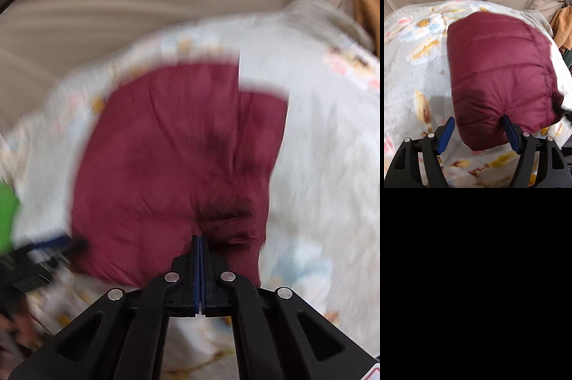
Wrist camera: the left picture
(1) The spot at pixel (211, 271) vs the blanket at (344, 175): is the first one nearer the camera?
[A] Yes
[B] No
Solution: [A] Yes
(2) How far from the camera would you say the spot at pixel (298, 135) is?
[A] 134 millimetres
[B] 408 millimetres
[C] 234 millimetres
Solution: [C] 234 millimetres
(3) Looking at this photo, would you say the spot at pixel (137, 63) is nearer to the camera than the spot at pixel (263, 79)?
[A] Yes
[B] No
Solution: [B] No
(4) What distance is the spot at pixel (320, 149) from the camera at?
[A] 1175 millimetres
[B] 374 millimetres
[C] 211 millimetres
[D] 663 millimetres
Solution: [C] 211 millimetres
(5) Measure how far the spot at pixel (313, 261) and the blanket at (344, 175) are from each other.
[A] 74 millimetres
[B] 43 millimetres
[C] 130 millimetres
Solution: [C] 130 millimetres
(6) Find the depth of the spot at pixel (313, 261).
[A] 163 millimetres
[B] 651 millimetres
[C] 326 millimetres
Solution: [A] 163 millimetres
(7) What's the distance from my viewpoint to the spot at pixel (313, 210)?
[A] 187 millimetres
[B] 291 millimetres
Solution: [A] 187 millimetres
